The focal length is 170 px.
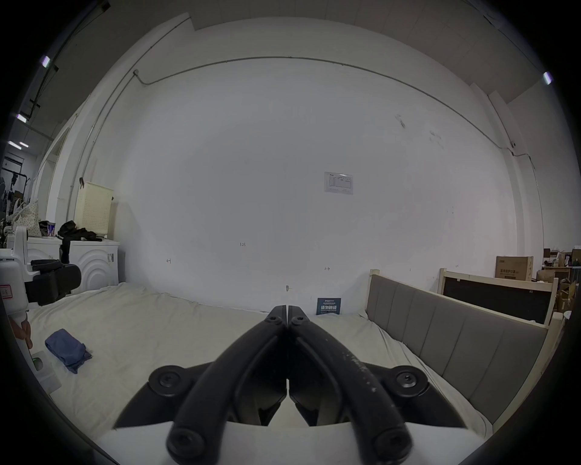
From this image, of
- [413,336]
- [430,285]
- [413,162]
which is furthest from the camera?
[413,162]

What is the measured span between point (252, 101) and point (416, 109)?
6.090ft

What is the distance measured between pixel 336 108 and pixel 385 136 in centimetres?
51.4

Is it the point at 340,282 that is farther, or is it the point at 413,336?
the point at 340,282

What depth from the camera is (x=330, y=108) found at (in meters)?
1.270

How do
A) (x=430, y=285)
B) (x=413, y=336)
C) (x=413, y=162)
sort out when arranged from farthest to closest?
(x=413, y=162)
(x=430, y=285)
(x=413, y=336)

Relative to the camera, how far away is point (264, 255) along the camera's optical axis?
3.882 ft

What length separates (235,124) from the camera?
1248 mm

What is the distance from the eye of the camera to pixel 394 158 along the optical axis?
125.2cm

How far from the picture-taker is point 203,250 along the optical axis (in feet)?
3.868

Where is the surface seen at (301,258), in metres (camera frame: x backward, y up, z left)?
(-1.185, -0.181, -0.078)

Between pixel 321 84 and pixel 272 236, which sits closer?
pixel 272 236

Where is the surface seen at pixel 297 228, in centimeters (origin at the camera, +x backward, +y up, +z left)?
(-120.0, 3.0, -5.1)

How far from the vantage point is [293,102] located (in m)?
1.268

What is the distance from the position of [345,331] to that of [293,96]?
74.31 inches

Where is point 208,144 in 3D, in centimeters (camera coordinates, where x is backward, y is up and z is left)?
(-123.6, 76.0, 70.7)

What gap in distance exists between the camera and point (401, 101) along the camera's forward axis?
1309 mm

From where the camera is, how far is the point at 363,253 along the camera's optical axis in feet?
3.911

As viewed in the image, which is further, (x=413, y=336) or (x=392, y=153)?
(x=392, y=153)

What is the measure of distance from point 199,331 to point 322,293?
0.834 meters

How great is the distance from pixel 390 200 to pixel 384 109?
1.012 meters

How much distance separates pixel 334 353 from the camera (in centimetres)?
5.8

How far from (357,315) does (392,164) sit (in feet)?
4.138
